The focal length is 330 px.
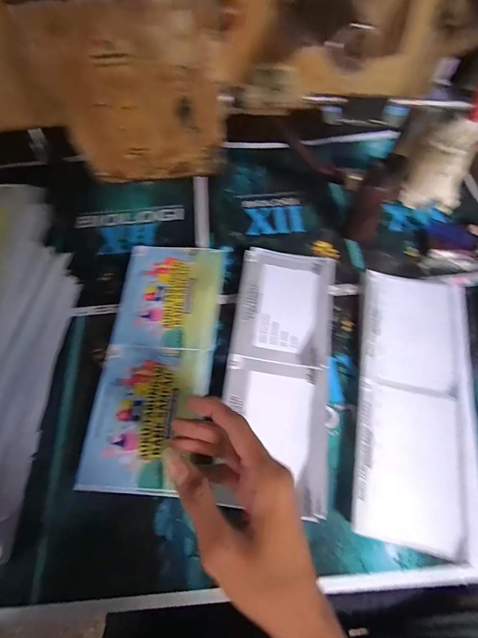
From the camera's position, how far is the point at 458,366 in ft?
1.231

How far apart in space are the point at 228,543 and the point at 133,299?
12.11 inches

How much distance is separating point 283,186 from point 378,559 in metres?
0.527

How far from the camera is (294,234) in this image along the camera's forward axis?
1.642 ft

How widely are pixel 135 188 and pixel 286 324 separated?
37.0 cm

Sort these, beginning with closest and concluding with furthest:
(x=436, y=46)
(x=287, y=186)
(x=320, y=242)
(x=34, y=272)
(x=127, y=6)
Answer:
(x=127, y=6), (x=436, y=46), (x=34, y=272), (x=320, y=242), (x=287, y=186)

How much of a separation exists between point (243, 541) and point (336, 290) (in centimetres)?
33.0

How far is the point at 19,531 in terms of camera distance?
327mm

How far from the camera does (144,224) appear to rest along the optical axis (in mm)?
512

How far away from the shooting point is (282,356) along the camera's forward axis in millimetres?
390

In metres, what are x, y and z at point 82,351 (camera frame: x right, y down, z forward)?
(-0.203, 0.042, 0.423)

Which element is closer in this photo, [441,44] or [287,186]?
[441,44]

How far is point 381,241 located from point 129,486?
47.7 cm

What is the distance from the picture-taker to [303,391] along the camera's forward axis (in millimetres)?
372

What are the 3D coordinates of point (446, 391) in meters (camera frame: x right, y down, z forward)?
(0.232, 0.081, 0.364)

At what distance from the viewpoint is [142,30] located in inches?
8.02

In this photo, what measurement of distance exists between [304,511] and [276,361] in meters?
0.155

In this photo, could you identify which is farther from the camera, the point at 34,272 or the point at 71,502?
the point at 34,272

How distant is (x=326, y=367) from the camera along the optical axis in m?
0.386

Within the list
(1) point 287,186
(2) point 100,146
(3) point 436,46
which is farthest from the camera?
(1) point 287,186

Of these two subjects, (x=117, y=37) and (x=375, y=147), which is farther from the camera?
(x=375, y=147)

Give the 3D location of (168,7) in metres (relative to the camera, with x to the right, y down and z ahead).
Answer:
(-0.042, -0.186, 0.195)

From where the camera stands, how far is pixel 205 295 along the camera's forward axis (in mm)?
433
